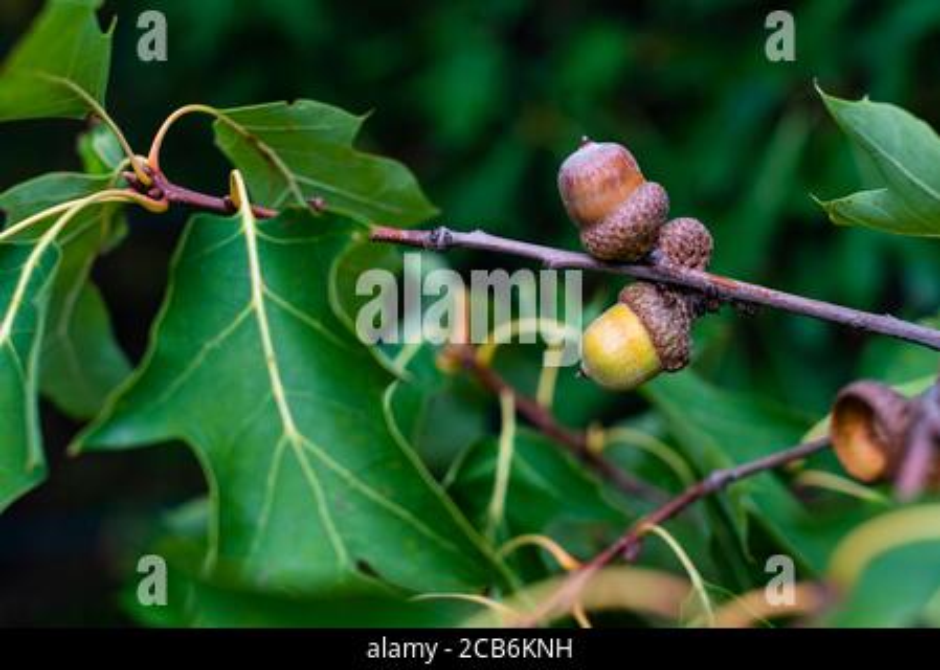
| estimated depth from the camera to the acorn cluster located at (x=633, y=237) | 13.7 inches. |
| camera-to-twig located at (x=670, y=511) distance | 15.0 inches. |
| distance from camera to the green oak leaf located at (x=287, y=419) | 14.1 inches. |
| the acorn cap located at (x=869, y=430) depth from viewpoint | 12.2 inches. |
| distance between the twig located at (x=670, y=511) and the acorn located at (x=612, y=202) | 2.5 inches. |
